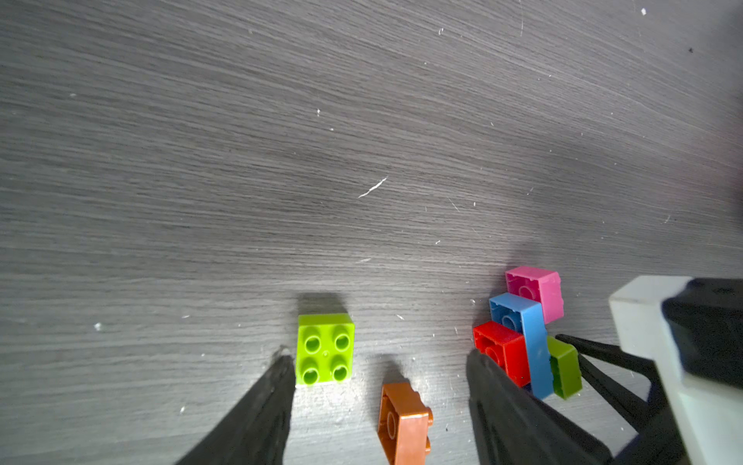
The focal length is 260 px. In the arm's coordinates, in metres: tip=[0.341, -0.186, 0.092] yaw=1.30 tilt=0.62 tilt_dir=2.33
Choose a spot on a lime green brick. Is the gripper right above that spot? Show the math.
Lime green brick: at (326, 349)
Going straight down, the gripper lands at: (344, 328)
Offset right in the picture ≈ -0.011 m
Offset up in the picture ≈ -0.010 m
Picture right, in the arm's axes = (cos(yaw), sin(yaw)) = (cos(1.30), sin(1.30)) = (0.267, 0.964)
Picture up, in the arm's axes = (-sin(yaw), cos(yaw)) = (-0.964, 0.267)
Move = offset right · picture right + offset up · picture up = -0.011 · (0.267, 0.964) + (-0.010) · (-0.964, 0.267) = (0.007, -0.013) m
Target = tip + move = (0.341, -0.186) + (0.007, -0.013) = (0.348, -0.199) m
Length of the move = √(0.007² + (-0.013)²) = 0.015 m
Lined up (within 0.02 m)? 0.015 < 0.02, so yes
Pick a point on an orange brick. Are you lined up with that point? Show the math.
Orange brick: at (403, 427)
Going straight down, the gripper lands at: (344, 328)
Offset right in the picture ≈ 0.031 m
Offset up in the picture ≈ -0.053 m
Picture right, in the arm's axes = (cos(yaw), sin(yaw)) = (cos(1.30), sin(1.30)) = (0.267, 0.964)
Picture up, in the arm's axes = (-sin(yaw), cos(yaw)) = (-0.964, 0.267)
Move = offset right · picture right + offset up · picture up = 0.031 · (0.267, 0.964) + (-0.053) · (-0.964, 0.267) = (0.059, 0.016) m
Target = tip + move = (0.341, -0.186) + (0.059, 0.016) = (0.400, -0.170) m
Length of the move = √(0.059² + 0.016²) = 0.061 m
Lined up (within 0.02 m)? 0.061 ≥ 0.02, so no
